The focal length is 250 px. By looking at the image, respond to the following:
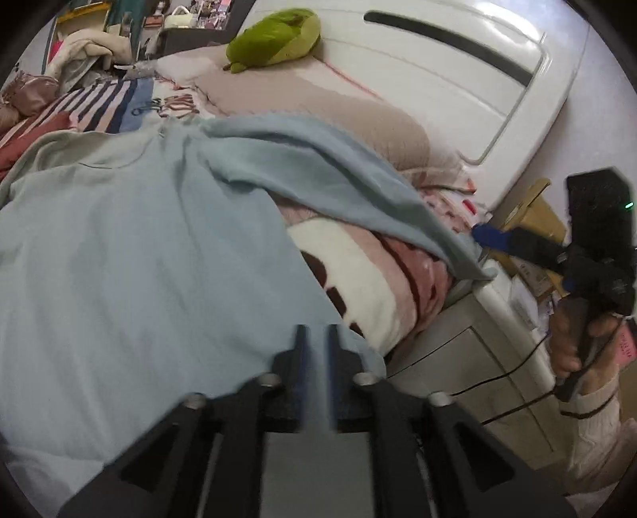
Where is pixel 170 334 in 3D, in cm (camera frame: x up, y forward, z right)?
(-3.9, 12.2, -8.7)

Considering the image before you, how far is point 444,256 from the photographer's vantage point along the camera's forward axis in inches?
10.57

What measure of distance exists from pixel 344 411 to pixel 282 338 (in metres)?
0.081

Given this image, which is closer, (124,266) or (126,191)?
(124,266)

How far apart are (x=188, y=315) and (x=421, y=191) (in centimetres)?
37.4

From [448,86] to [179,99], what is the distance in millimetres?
654

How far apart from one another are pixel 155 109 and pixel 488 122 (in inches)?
29.15

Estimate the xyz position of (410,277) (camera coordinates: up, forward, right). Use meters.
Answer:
(-0.010, 0.236, 0.095)

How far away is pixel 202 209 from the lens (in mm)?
190

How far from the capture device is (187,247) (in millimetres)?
163

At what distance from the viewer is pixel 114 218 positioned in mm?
158

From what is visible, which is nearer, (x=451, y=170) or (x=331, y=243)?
(x=331, y=243)

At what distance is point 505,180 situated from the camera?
385mm

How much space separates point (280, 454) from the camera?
0.106m

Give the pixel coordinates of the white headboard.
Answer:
(457, 80)

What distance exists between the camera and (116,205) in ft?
0.548

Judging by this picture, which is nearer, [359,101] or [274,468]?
[274,468]

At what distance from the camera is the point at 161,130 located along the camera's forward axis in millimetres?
263
